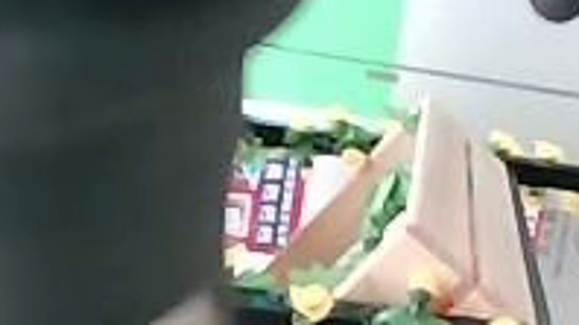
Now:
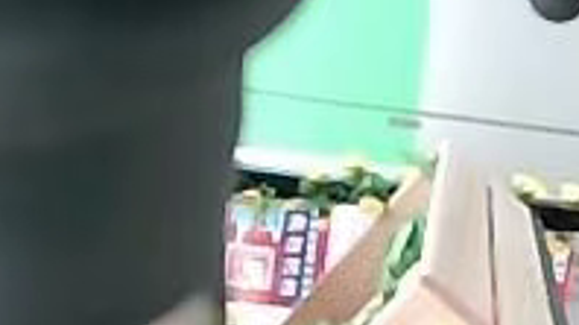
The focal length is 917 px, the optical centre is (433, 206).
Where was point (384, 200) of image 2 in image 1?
[366, 152]
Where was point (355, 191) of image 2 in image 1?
[339, 143]
